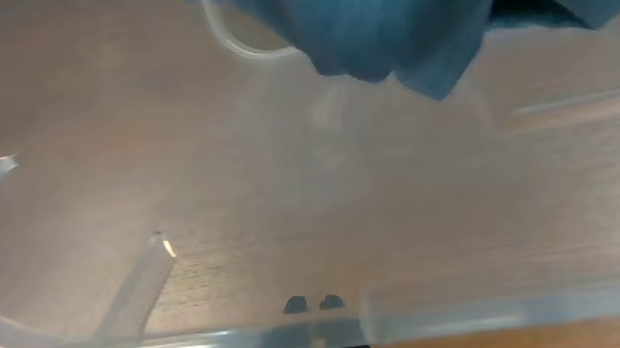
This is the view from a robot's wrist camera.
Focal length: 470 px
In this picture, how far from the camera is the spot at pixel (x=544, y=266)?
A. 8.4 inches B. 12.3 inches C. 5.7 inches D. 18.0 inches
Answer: A.
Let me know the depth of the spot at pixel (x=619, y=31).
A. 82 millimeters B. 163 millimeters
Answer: B.
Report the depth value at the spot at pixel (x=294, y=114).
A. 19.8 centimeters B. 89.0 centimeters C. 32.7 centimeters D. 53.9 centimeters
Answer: A.
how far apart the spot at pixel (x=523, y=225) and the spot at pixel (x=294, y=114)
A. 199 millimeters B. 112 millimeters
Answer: B.
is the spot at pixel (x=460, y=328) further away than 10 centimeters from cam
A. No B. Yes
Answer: B.
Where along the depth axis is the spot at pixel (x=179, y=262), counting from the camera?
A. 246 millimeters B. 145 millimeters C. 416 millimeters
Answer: A.
